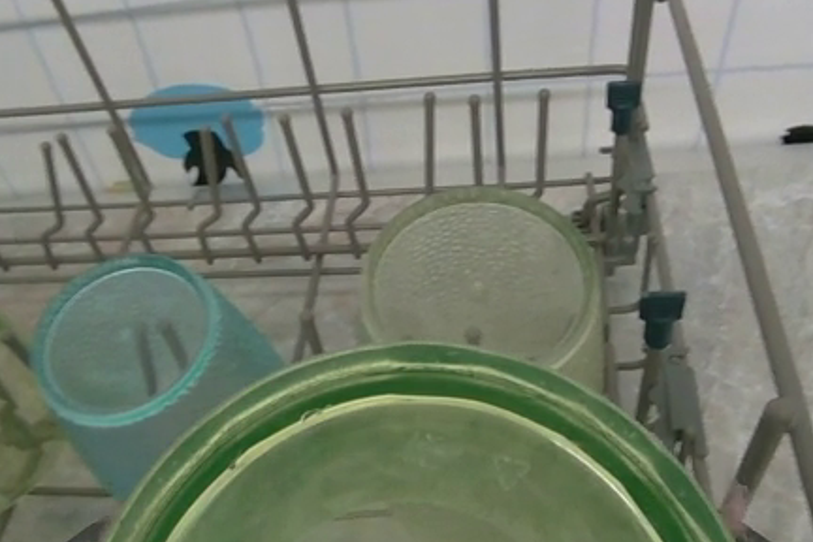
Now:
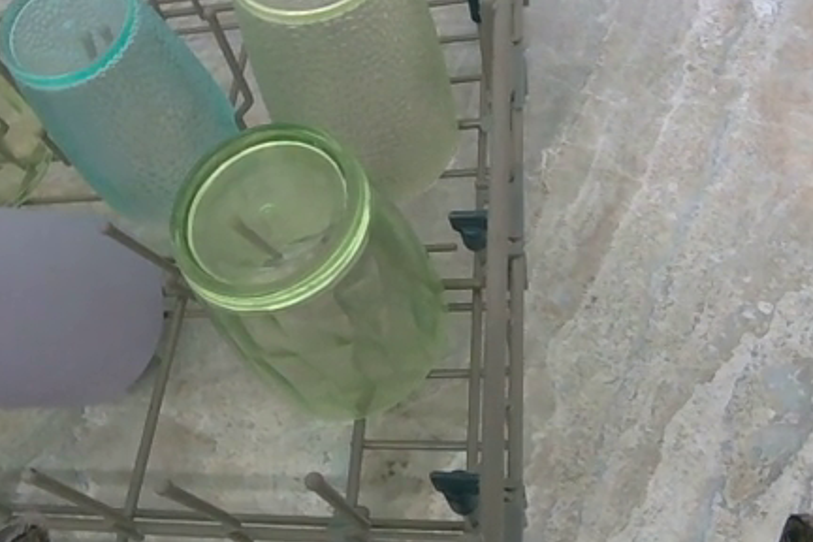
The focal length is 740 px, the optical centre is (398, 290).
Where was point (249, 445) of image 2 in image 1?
out of view
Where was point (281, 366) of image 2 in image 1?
out of view
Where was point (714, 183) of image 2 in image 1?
out of view
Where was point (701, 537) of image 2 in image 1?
out of view
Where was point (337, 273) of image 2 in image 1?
out of view
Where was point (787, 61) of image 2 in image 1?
out of view
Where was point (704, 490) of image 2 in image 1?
out of view
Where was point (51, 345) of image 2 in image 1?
out of view
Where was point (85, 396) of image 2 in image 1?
out of view
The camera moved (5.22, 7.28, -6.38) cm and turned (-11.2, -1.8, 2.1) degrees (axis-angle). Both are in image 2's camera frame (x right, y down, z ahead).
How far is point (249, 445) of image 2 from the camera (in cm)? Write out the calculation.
In image 1: out of view, so can't triangulate
Depth by eye ≈ 32.4 cm
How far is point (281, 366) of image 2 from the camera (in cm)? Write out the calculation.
In image 1: out of view, so can't triangulate
Depth by eye ≈ 24.2 cm
